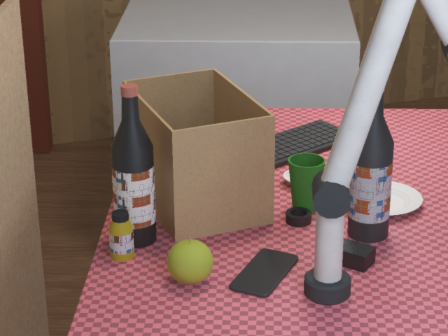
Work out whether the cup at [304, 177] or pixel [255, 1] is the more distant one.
pixel [255, 1]

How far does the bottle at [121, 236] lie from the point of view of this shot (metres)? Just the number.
1.79

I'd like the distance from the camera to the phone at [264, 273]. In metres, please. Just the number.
1.76

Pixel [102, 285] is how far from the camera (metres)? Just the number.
1.74

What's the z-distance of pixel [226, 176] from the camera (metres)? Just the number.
1.87

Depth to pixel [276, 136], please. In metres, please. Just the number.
2.30

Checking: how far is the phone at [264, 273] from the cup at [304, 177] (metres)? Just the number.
0.27

